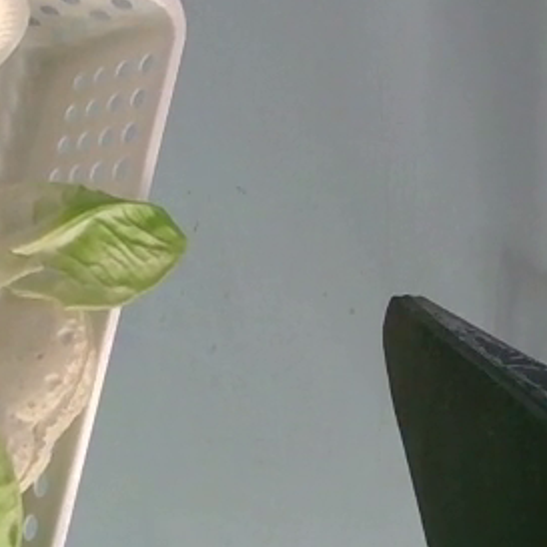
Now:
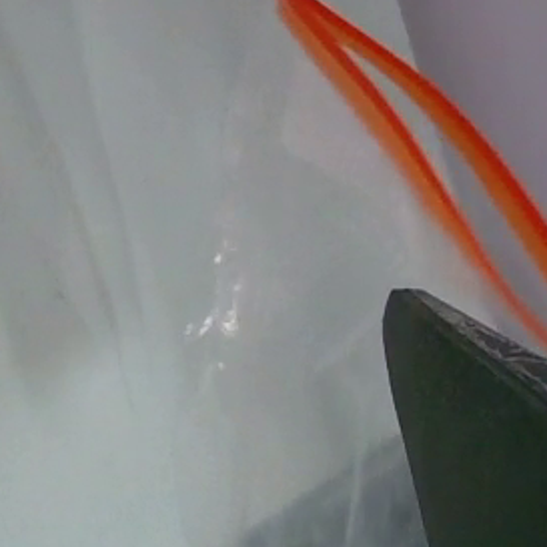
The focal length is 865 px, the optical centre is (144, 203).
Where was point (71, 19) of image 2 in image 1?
[429, 63]
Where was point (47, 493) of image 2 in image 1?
[284, 494]
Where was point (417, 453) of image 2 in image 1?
on the gripper
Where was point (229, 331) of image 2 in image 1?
hidden
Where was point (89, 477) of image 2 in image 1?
[321, 497]
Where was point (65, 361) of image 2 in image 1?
[335, 375]
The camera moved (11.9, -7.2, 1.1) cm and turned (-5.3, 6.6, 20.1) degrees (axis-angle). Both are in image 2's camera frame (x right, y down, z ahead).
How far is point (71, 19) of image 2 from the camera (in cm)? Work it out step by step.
Same point in image 1: (429, 63)
Lens distortion: small
Corrected for the turn = (429, 63) rotated by (5.3, -6.6, -20.1) degrees = (251, -87)
Parallax in x = 251 - 71 = 180 px
Pixels from centre = 251 - 144 = 107 px
Depth = (focal length * move right - pixels from centre * move ahead) / parallax = (865 * 11.9 - 107 * 1.1) / 180 = (10293.5 - 117.7) / 180 = 10175.8 / 180 = 56.5 cm
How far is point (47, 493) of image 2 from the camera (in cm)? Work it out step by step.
Same point in image 1: (284, 494)
Lens distortion: small
Corrected for the turn = (284, 494) rotated by (5.3, -6.6, -20.1) degrees = (257, 359)
Parallax in x = 257 - 47 = 210 px
Pixels from centre = 257 - 144 = 113 px
Depth = (focal length * move right - pixels from centre * move ahead) / parallax = (865 * 11.9 - 113 * 1.1) / 210 = (10293.5 - 124.3) / 210 = 10169.2 / 210 = 48.4 cm
